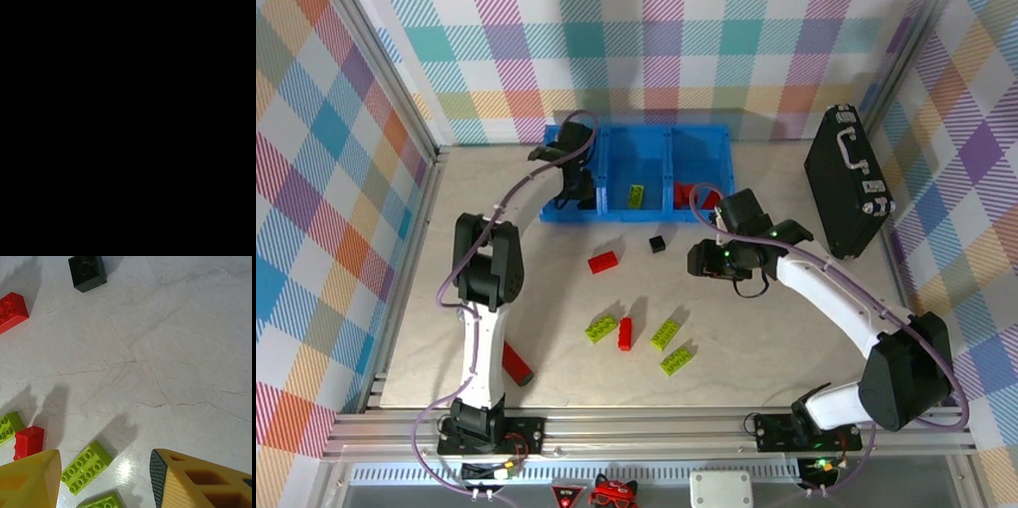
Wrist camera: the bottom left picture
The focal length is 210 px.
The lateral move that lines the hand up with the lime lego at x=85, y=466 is 2 cm left.
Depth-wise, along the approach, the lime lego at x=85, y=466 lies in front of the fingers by 10 cm.
